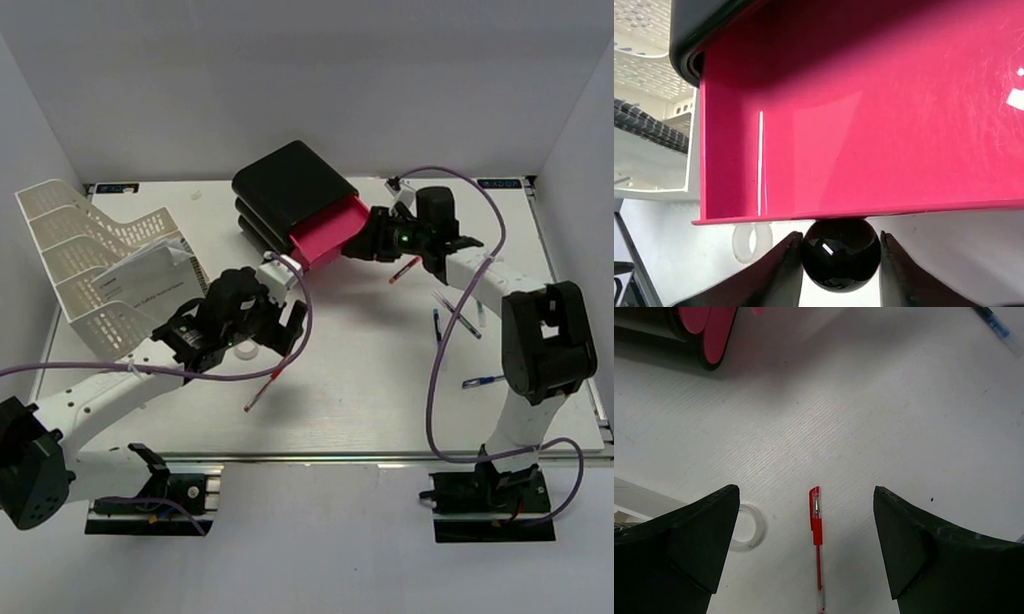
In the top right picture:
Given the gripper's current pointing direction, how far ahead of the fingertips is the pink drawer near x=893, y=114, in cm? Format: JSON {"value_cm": 4.2}
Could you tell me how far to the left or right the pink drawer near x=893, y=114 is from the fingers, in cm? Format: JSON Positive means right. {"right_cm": 2.1}
